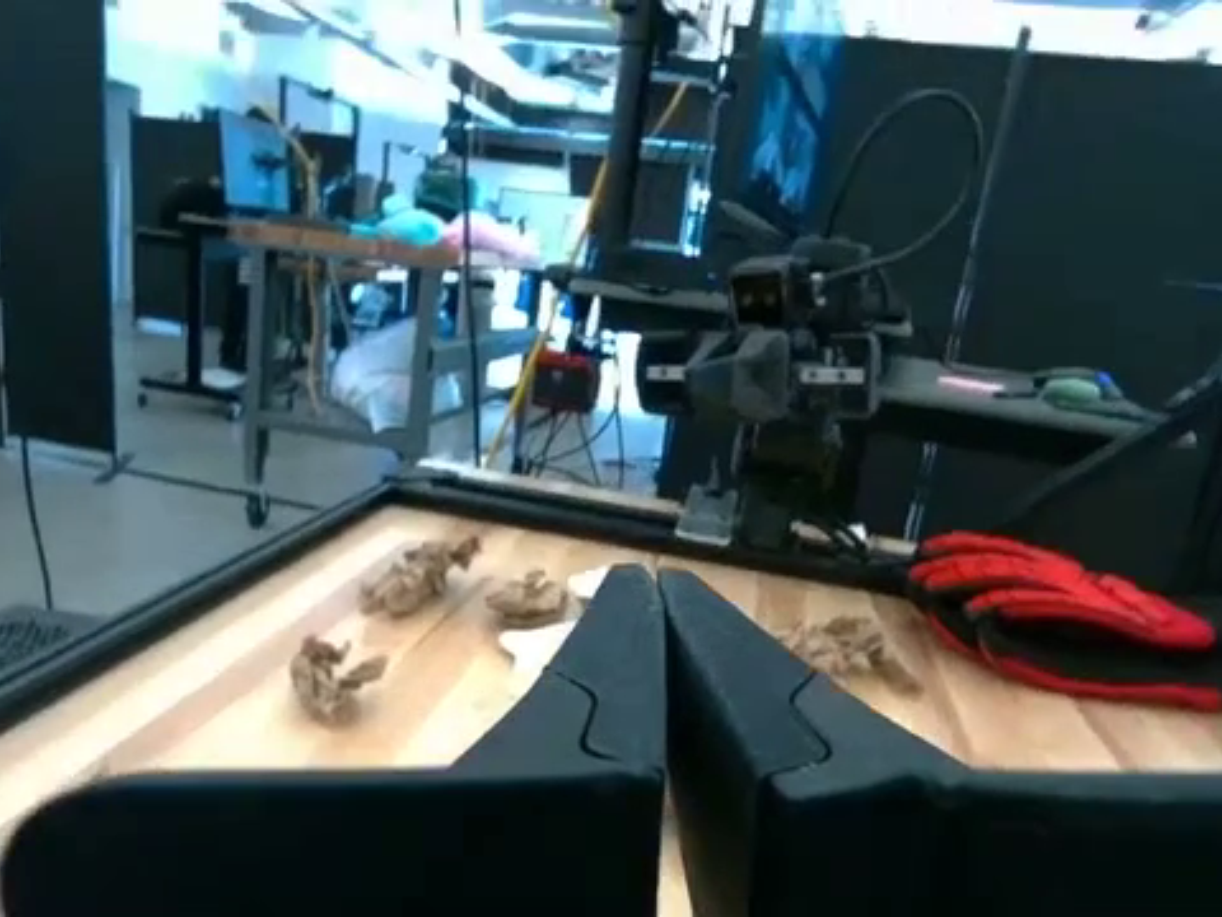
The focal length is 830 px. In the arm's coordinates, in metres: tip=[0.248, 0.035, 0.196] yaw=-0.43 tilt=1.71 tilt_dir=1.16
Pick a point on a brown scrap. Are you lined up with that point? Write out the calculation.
Brown scrap: pixel (322, 686)
Spot straight below the gripper: below the image
Error right in the image ≈ -0.143 m
Error up in the image ≈ 0.314 m
Image right, in the arm's axes = (cos(yaw), sin(yaw)) = (cos(-0.43), sin(-0.43)) = (0.909, -0.417)
Image up, in the arm's axes = (-sin(yaw), cos(yaw)) = (0.417, 0.909)
Move = error right · image right + error up · image up = -0.143 · (0.909, -0.417) + 0.314 · (0.417, 0.909) = (0.001, 0.345) m
Target = tip + move = (0.248, 0.035) + (0.001, 0.345) = (0.249, 0.380) m
Distance to move = √(0.001² + 0.345²) = 0.345 m
Lined up (within 0.02 m)? 0.345 ≥ 0.02, so no
